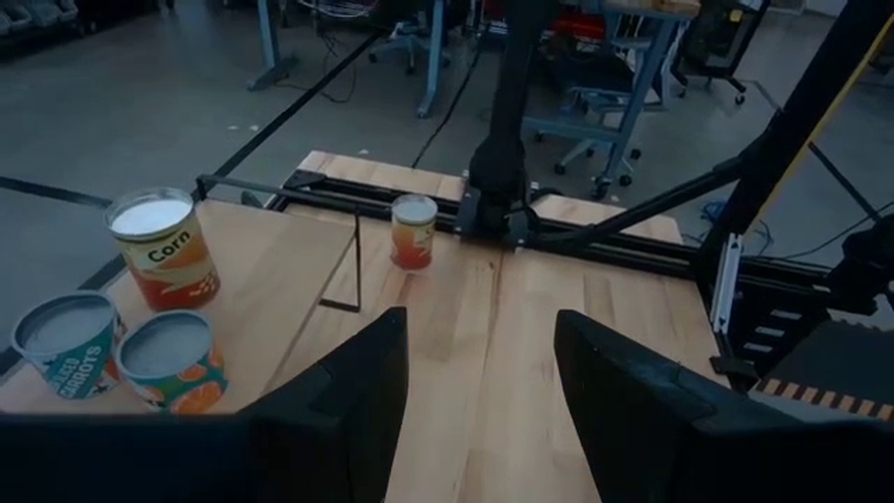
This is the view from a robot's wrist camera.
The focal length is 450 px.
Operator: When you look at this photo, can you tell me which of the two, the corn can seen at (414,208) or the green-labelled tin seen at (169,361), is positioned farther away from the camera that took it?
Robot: It would be the corn can.
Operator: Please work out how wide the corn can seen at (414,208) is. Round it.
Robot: Something like 6 cm.
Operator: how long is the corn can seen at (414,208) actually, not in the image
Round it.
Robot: Looks like 12 cm.
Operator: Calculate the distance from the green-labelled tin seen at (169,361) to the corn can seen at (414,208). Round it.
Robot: Roughly 41 cm in a straight line.
